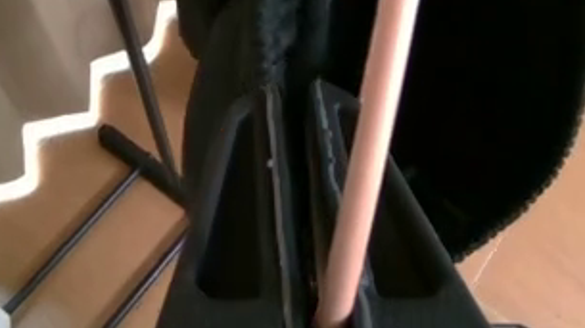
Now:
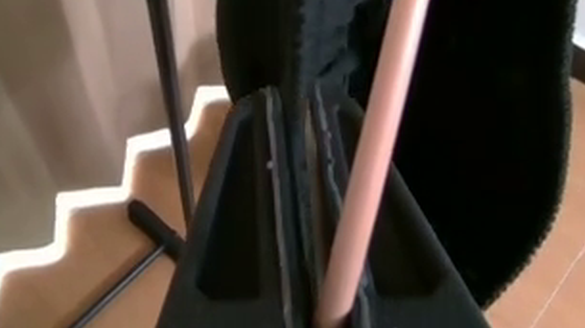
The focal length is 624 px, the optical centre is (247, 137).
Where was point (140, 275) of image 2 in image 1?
[118, 199]
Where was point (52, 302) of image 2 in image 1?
[31, 233]
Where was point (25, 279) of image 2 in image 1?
[0, 213]
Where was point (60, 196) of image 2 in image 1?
[26, 127]
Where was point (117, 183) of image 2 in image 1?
[85, 108]
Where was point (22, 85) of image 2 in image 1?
out of view
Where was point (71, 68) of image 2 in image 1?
out of view
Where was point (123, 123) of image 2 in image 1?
[83, 47]
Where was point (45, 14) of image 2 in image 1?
out of view
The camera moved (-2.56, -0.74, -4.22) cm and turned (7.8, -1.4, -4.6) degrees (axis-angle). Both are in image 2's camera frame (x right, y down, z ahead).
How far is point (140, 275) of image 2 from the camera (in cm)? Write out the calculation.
Same point in image 1: (118, 199)
Lens distortion: small
Corrected for the turn = (118, 199) rotated by (-7.8, 1.4, 4.6) degrees = (123, 276)
Disparity in x = 123 − 140 = -17 px
Pixels from centre = 123 − 247 = -124 px
Depth = (focal length × move right − pixels from centre × move ahead) ÷ disparity = (624 × (-2.56) − (-124) × (-4.22)) ÷ (-17) = (-1597.44 − 523.28) ÷ (-17) = -2120.72 ÷ (-17) = 124.7 cm
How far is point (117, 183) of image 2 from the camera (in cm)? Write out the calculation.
Same point in image 1: (85, 108)
Lens distortion: small
Corrected for the turn = (85, 108) rotated by (-7.8, 1.4, 4.6) degrees = (100, 181)
Disparity in x = 100 − 117 = -17 px
Pixels from centre = 100 − 247 = -147 px
Depth = (focal length × move right − pixels from centre × move ahead) ÷ disparity = (624 × (-2.56) − (-147) × (-4.22)) ÷ (-17) = (-1597.44 − 620.34) ÷ (-17) = -2217.78 ÷ (-17) = 130.5 cm
